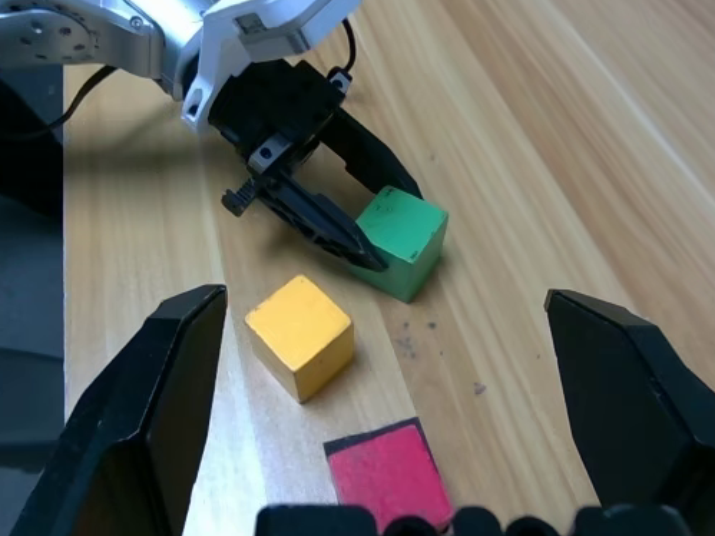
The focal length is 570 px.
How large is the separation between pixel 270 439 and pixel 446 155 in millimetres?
216

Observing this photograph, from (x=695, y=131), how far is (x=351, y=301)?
0.265 meters

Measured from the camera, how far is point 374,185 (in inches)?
13.17

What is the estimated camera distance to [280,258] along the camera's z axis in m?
0.334

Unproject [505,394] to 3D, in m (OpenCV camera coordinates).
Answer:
(0.075, 0.064, 0.287)

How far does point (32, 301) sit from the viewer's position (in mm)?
1044

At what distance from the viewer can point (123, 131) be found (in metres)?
0.394

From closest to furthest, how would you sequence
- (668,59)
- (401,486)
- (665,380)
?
(665,380) < (401,486) < (668,59)

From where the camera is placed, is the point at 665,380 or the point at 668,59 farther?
the point at 668,59

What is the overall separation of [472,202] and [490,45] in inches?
6.18

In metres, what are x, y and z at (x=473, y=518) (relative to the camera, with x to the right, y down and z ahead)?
(0.013, 0.028, 0.062)

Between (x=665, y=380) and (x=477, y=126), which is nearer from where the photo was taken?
(x=665, y=380)

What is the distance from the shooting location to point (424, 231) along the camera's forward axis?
0.299m

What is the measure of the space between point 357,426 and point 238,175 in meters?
0.184

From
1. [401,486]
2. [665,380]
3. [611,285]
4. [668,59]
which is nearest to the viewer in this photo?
[665,380]

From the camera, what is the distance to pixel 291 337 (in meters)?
0.262

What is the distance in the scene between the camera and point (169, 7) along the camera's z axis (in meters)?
0.276

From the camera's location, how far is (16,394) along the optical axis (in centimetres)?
39.7

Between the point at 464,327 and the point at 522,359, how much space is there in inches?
1.33

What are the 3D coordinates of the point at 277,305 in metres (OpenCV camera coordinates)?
(-0.039, 0.018, 0.271)

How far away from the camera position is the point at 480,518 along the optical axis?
0.062m

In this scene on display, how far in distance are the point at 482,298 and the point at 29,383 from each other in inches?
13.09

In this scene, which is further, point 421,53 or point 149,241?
point 421,53
